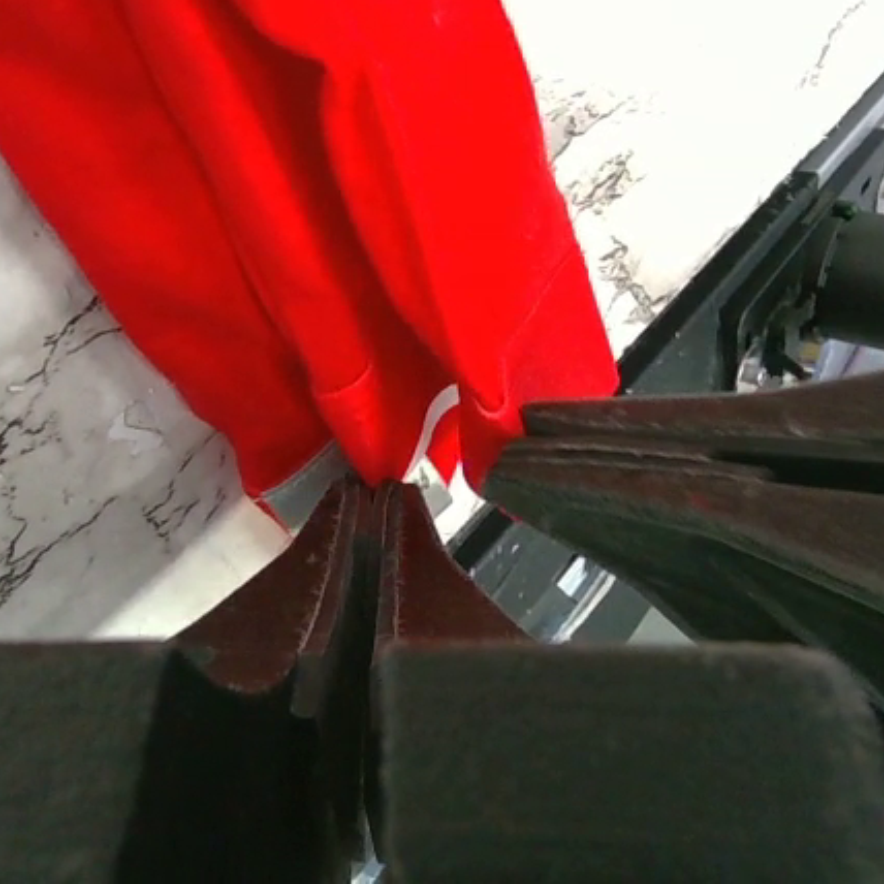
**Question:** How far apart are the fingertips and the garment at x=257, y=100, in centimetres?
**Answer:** 7.2 cm

